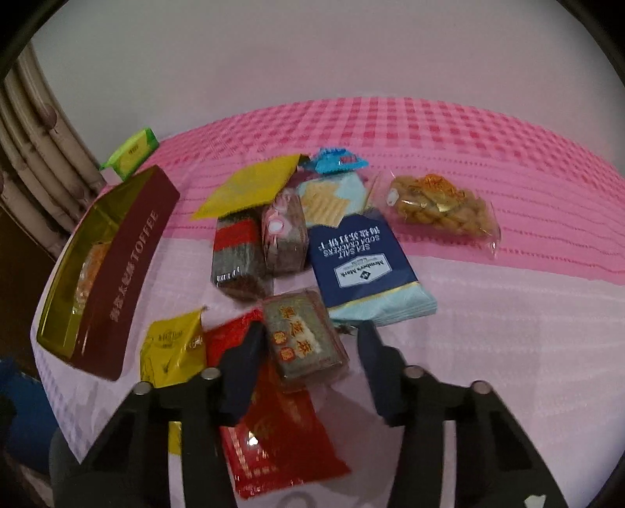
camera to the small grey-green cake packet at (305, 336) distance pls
Maybe 106 millimeters.
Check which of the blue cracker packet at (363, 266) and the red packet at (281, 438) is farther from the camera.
The blue cracker packet, by depth.
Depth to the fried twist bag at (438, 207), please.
Roughly 131 millimeters.
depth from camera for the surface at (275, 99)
Close to 346 millimeters.
